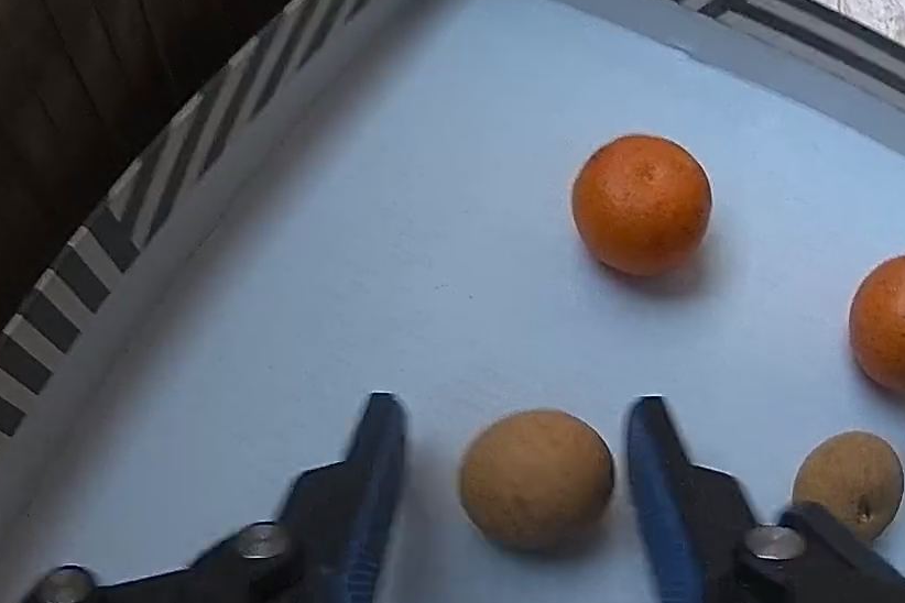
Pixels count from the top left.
Would a person carrying the round tan rough-skinned fruit at 535,478 over to the tray at 352,219 have to move it toward the right or the left side of the photo?
Left
In this wrist-camera image, is the tray at 352,219 farther from the camera than the round tan rough-skinned fruit at 535,478 or closer to it?
Farther
Considering only the vertical axis of the image, is the round tan rough-skinned fruit at 535,478 down or up from the tray at 352,219?
Down
Can you confirm whether the round tan rough-skinned fruit at 535,478 is narrower than 4.9cm?
Yes
